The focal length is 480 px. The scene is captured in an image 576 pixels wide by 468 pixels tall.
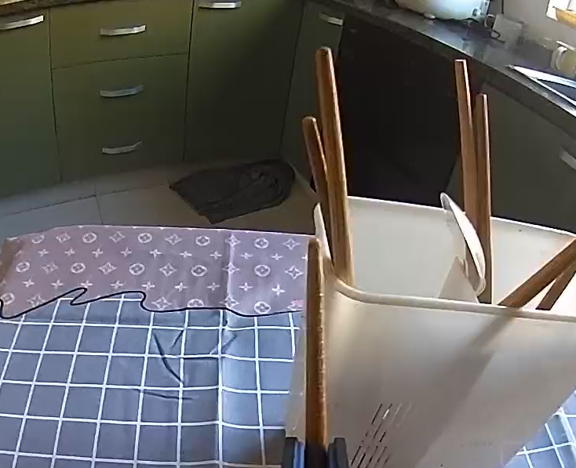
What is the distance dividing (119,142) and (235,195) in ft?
1.57

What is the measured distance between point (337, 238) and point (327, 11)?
1544 mm

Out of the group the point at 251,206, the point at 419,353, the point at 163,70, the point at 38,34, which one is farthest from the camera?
the point at 251,206

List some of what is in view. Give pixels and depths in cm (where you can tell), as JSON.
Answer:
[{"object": "purple patterned cloth", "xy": [160, 270], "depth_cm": 39.1}, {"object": "white slotted utensil holder", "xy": [458, 387], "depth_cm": 18.7}, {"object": "dark brown chopstick", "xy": [317, 340]}, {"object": "grey-blue checked cloth", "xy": [82, 411], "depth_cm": 27.2}, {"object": "white spoon", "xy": [470, 250], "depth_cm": 20.1}]

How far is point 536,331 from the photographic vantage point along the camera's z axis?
0.17 metres

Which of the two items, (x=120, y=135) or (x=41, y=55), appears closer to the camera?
(x=41, y=55)

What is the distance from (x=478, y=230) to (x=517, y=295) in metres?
0.05

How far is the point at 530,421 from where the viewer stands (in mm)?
212

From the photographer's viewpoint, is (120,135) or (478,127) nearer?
(478,127)

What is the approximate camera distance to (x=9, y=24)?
121.9 cm

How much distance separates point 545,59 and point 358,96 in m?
0.60

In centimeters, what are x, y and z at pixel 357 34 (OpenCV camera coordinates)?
(20.0, -61.9, 138.5)

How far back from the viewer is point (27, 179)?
156.9 centimetres

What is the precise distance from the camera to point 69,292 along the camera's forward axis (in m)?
0.36

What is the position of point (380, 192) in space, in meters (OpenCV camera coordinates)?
(0.273, -0.129, 1.433)

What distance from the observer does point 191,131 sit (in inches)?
70.01

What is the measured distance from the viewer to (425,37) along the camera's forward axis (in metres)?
1.13

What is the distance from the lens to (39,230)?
1.57 m
